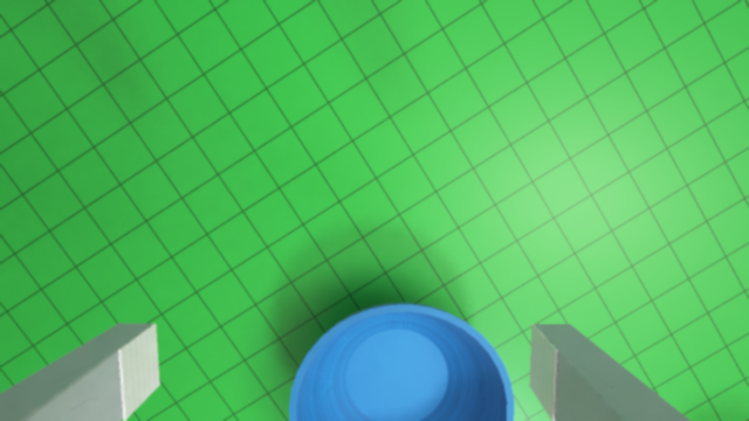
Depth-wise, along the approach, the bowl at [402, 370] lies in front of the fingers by 92mm.
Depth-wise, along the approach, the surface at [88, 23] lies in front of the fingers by 92mm.
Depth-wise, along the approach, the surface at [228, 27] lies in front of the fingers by 93mm.
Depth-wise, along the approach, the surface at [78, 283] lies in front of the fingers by 92mm.
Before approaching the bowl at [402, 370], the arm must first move 20mm right and 50mm down.
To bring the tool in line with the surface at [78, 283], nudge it left.
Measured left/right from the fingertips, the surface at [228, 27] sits 57mm left.
